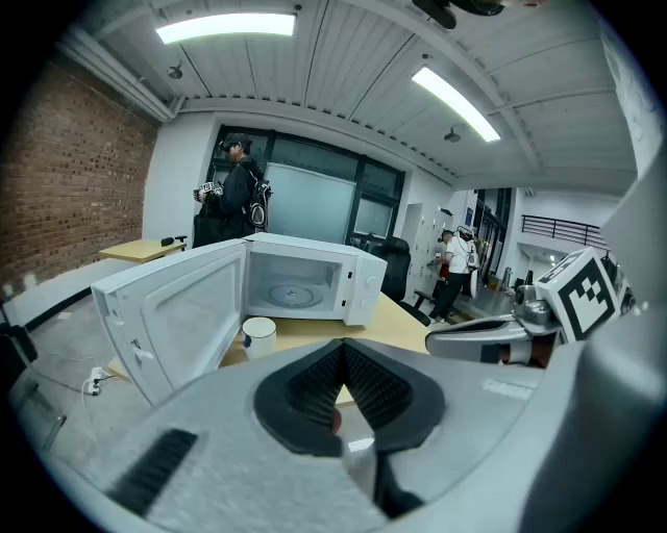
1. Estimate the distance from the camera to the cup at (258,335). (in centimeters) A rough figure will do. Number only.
29
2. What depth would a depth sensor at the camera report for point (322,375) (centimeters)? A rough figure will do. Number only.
8
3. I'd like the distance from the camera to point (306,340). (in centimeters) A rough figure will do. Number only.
42
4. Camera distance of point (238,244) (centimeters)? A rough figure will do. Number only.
34
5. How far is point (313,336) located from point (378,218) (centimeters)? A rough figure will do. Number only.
285
